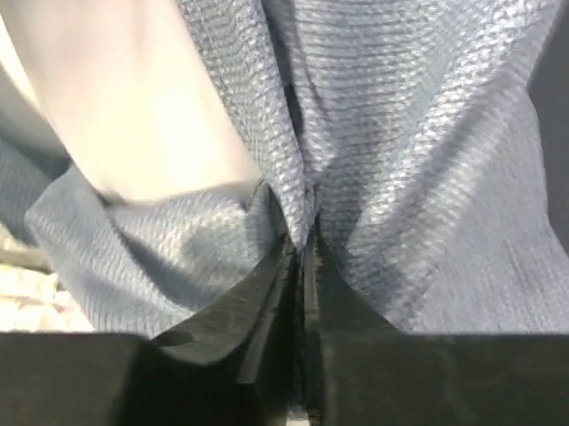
true distance the surface at [233, 146] to the surface at [362, 186]: 4 cm.
true distance the surface at [267, 55] to the surface at [79, 52]: 8 cm.
true distance the surface at [458, 274] to the surface at [0, 370]: 15 cm.
the surface at [458, 274] depth: 16 cm.
nearer to lens (the surface at [541, 196] / the surface at [267, 55]): The surface at [267, 55].
